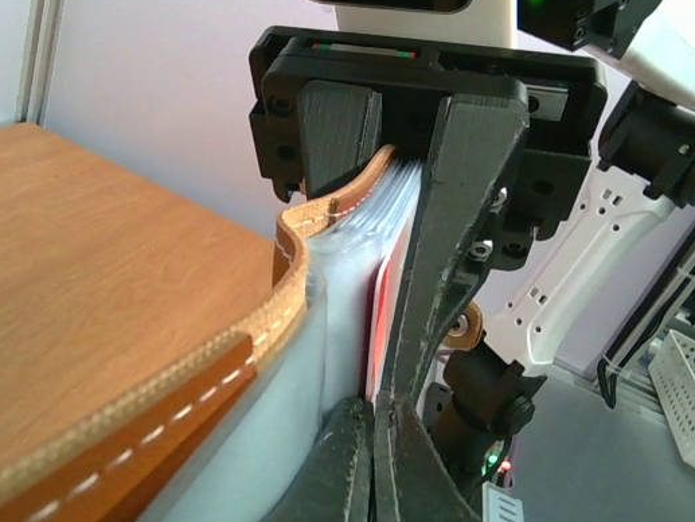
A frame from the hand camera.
Prompt: ok so the spot at pixel column 653, row 73 and the spot at pixel column 159, row 158, which one is further away from the camera in this shot
Reply in plain English.
Response: The spot at pixel column 159, row 158 is more distant.

Prompt: How far is it from the spot at pixel column 206, row 323 over to the spot at pixel column 405, row 462? Roughly is fine. Reply in plain English.
Response: They're about 56 cm apart.

Prompt: Quick one: depth of the spot at pixel column 207, row 116? Roughly is fine. Reply in plain English.
Response: Estimated at 80 cm.

Prompt: Seen from the camera, which is farther off, the spot at pixel column 405, row 462 or the spot at pixel column 346, row 105? Reply in plain English.
Response: The spot at pixel column 346, row 105 is farther.

Prompt: Distance from the spot at pixel column 315, row 324 to the spot at pixel column 653, row 73? Roughly is fine. Reply in plain English.
Response: About 34 cm.

Prompt: Where along the depth axis is the spot at pixel column 315, row 324, counting from the camera? Roughly is fine. Reply in plain English.
Response: Estimated at 7 cm.

Prompt: how far away is the spot at pixel column 206, row 323 from the camera in this shot
Roughly is fine. Reply in plain English.
Response: About 60 cm.

